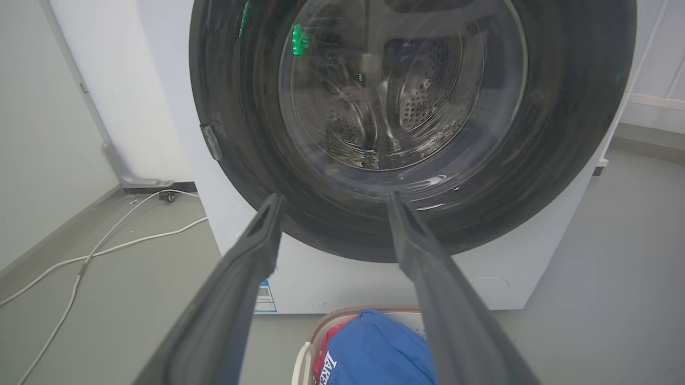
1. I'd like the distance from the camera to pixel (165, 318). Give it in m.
about 0.619 m
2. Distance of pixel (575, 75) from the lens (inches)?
about 11.0 in
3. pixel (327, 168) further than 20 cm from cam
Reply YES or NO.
YES
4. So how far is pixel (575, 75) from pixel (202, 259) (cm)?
about 91.6 cm
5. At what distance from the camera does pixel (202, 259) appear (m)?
about 0.786 m
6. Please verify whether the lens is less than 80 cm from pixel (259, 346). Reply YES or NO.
YES
